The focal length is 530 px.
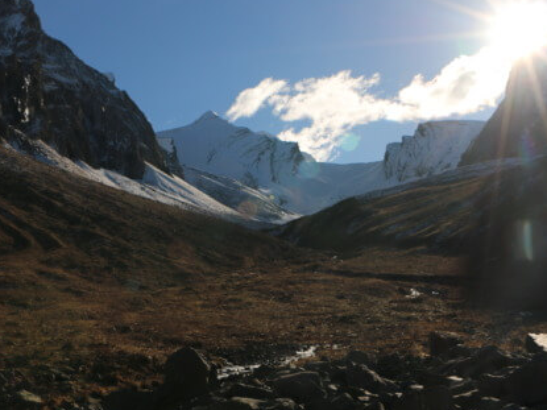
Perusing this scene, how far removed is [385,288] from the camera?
6231 centimetres

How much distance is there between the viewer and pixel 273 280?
68921mm

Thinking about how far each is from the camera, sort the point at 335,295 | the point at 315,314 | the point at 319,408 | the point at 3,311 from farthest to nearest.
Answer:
1. the point at 335,295
2. the point at 315,314
3. the point at 3,311
4. the point at 319,408

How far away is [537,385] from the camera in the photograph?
15.8 metres

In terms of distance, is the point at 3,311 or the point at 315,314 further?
the point at 315,314

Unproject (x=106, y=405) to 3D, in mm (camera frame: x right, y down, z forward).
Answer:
(-6207, 7415, 18921)

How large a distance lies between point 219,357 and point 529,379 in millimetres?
19077

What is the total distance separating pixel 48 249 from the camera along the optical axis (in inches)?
2606

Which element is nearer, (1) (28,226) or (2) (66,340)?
(2) (66,340)

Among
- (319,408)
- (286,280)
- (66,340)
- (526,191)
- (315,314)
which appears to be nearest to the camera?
(319,408)

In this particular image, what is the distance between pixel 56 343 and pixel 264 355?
492 inches

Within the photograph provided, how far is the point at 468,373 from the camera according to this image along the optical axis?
20.1 metres

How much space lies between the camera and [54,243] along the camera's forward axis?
68626mm

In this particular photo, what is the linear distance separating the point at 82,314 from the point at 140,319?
4.55 m

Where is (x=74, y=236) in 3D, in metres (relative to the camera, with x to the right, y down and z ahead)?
(-28.74, 4.59, 73.65)

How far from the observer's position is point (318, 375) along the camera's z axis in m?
20.4

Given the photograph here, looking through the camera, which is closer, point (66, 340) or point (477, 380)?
point (477, 380)

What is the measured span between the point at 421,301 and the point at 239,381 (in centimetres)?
3698

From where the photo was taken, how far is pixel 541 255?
61.3 metres

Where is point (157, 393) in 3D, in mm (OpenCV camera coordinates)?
(-4417, 7146, 19542)

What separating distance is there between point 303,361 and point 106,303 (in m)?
24.1

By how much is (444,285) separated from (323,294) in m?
16.2

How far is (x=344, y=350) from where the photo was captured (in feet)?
110
